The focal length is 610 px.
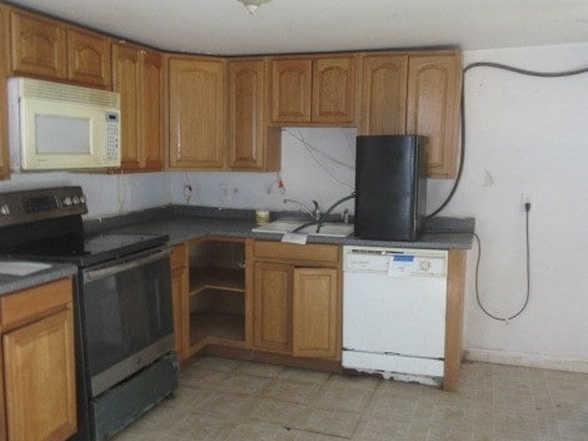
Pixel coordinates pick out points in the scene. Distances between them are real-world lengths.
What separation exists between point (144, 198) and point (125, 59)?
1.11m

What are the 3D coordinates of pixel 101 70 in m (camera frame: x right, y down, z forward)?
(-1.07, -0.83, 3.37)

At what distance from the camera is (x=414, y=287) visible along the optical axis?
3.59m

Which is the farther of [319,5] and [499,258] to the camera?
[499,258]

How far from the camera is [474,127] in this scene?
4031 millimetres

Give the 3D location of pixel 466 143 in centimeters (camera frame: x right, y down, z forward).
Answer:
(112, -50, 404)

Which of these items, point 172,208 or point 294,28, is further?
point 172,208

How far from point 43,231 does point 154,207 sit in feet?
4.19

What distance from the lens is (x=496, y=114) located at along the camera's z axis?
13.1ft

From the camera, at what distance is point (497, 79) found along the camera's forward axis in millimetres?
3968

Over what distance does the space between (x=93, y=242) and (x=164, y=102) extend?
126 cm

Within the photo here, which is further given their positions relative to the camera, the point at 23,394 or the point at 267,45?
the point at 267,45

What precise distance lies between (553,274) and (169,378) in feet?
8.20

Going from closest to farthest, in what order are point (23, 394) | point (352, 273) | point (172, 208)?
point (23, 394) → point (352, 273) → point (172, 208)

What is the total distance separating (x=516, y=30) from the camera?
135 inches

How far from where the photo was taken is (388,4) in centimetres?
282

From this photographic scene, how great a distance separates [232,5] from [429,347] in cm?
219

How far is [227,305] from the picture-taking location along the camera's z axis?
450 cm

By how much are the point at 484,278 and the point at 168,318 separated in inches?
82.8

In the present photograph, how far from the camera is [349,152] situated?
4.28m

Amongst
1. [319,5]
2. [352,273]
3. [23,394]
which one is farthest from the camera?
[352,273]

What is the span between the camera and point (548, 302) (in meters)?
4.01

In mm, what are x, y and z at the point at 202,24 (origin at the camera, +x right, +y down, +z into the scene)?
(-492, -1045, 3253)
